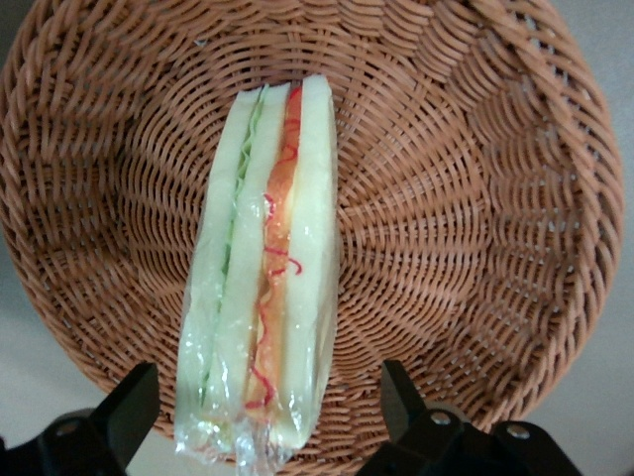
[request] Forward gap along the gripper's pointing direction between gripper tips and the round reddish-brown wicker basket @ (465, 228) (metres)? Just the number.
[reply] 0.047
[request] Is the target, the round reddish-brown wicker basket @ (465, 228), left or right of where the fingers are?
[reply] right
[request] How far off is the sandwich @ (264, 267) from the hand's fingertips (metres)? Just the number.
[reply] 0.051
